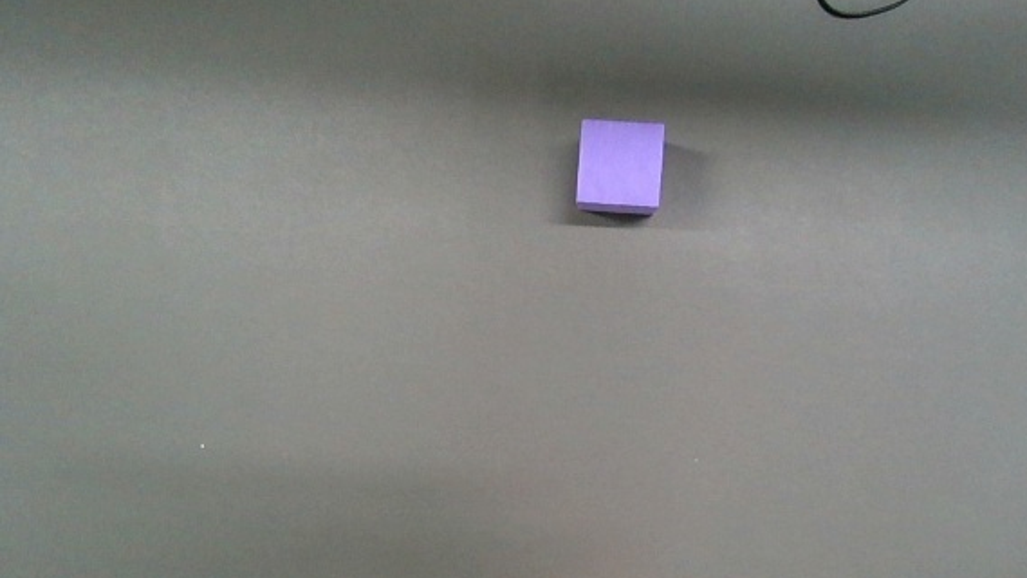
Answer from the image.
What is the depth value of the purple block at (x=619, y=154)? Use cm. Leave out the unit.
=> 51.0
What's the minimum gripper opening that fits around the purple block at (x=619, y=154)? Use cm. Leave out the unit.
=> 6.1
